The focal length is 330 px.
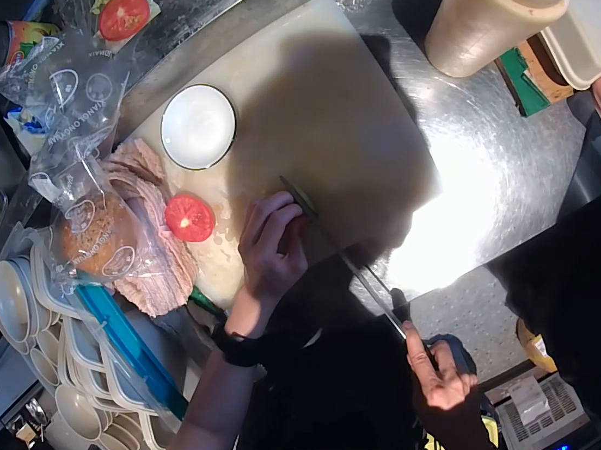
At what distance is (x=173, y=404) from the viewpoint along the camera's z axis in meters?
0.384

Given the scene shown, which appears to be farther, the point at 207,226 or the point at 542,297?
the point at 542,297

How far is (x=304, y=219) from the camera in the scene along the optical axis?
1.173 feet

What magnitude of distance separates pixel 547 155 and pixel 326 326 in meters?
0.387

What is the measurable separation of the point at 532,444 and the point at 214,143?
4.710 ft

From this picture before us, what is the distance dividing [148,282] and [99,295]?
0.241 feet

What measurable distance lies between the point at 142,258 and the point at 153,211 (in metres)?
0.058

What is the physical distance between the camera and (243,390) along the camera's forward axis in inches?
14.52

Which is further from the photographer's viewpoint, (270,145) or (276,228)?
(270,145)

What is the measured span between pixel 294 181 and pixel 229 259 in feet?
0.438

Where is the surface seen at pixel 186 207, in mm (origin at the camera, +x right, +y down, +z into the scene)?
(-141, -23, 395)

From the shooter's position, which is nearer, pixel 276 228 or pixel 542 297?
pixel 276 228

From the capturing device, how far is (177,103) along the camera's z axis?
361 millimetres

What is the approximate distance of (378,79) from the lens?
0.338m

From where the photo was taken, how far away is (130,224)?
0.340 meters

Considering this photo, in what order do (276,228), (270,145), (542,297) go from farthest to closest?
(542,297) → (270,145) → (276,228)

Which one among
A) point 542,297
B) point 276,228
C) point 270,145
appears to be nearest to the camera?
point 276,228

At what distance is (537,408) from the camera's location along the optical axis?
37.22 inches

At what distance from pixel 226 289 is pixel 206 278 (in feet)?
0.105

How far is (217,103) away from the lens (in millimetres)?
365

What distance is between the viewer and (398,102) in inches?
13.42

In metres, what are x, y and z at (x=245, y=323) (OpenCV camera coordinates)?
(-0.065, 0.113, 0.369)

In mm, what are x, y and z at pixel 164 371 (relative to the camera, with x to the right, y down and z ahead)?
(-187, 193, 391)
